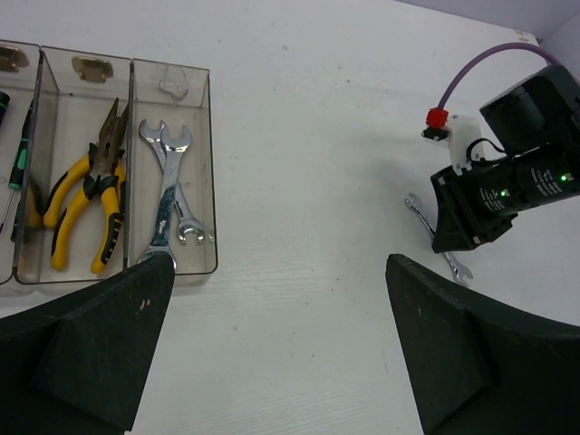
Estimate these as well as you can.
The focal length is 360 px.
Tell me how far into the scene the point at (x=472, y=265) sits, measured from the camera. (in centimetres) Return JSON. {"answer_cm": 49.9}
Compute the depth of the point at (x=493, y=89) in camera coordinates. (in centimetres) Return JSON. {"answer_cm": 66.1}
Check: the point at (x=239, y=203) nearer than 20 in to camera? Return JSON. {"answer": true}
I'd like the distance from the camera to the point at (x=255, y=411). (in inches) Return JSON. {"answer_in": 13.6}
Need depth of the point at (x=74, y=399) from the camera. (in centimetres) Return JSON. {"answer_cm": 8.3}
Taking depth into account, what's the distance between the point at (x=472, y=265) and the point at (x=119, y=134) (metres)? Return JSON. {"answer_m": 0.481}
